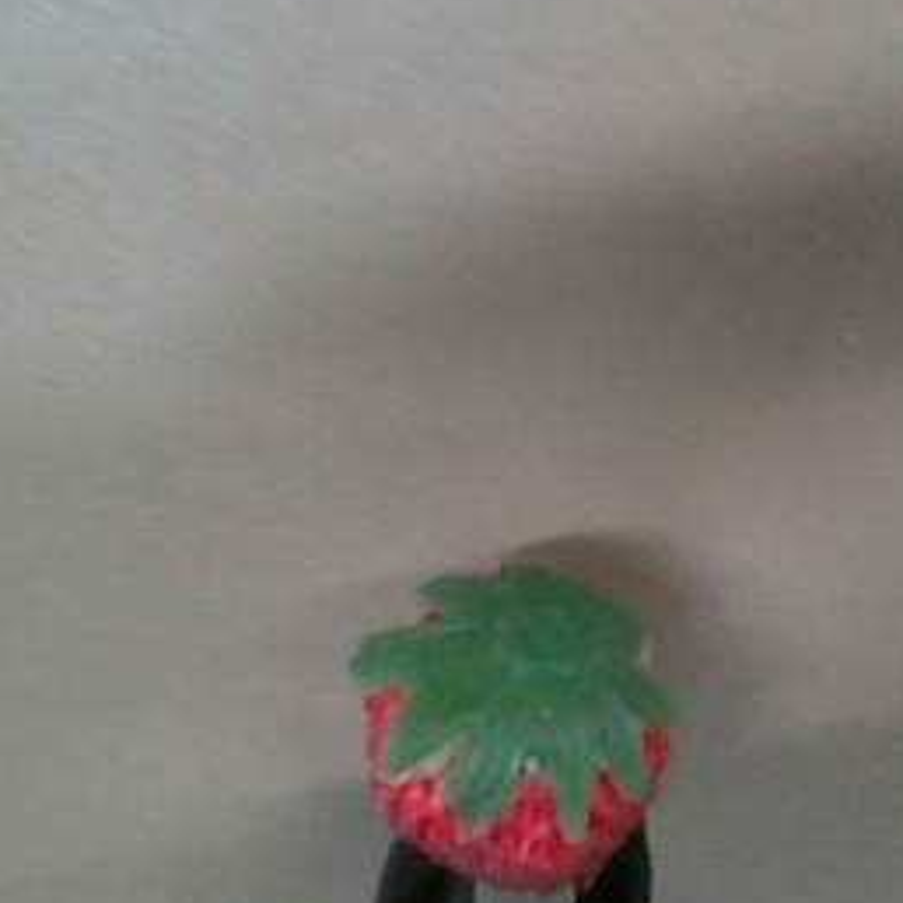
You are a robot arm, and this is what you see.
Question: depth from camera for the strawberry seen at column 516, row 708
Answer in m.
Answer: around 0.138m

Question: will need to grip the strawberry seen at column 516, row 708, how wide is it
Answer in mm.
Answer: around 33mm

